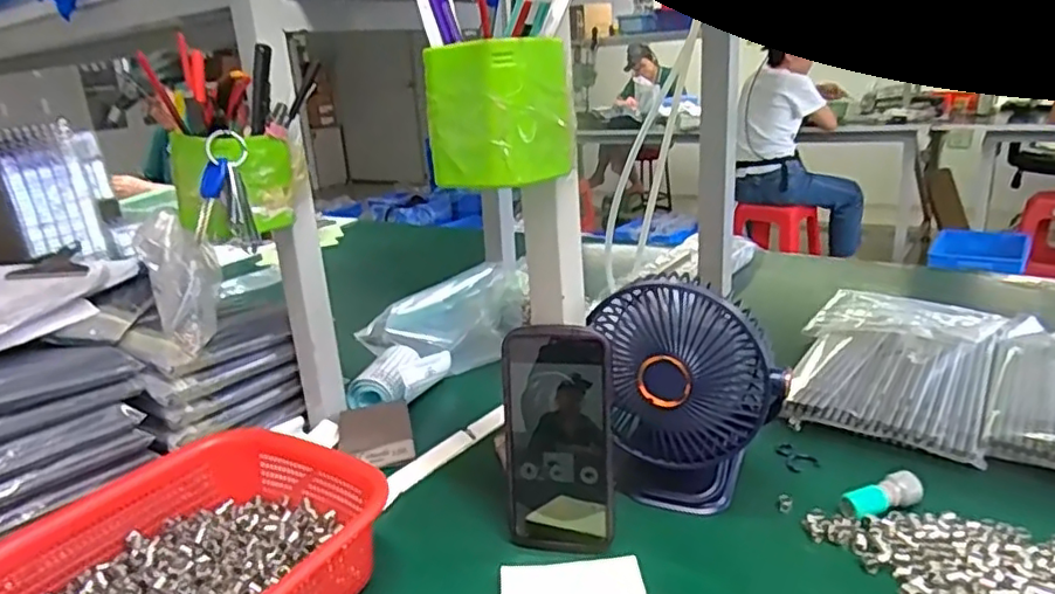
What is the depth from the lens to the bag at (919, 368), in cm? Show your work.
Opposite edges: (791, 371), (1054, 411)
True size parallel to the image plane ≈ 28.9 cm
Size in the image = √((1054 - 791)² + (411 - 371)²) = 266 px
Focal length ≈ 690 px
Depth = focal length · true size / size in the image = 690 · 28.9 / 266 = 75.0 cm
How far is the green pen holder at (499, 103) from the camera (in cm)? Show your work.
Opposite edges: (426, 115), (574, 115)
True size parallel to the image plane ≈ 8.9 cm
Size in the image = 574 - 426 = 148 px
Depth = focal length · true size / size in the image = 690 · 8.9 / 148 = 41.5 cm
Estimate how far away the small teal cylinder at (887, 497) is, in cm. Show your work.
Opposite edges: (839, 507), (922, 483)
True size parallel to the image plane ≈ 6.6 cm
Size in the image = √((922 - 839)² + (507 - 483)²) = 86 px
Depth = focal length · true size / size in the image = 690 · 6.6 / 86 = 53.0 cm
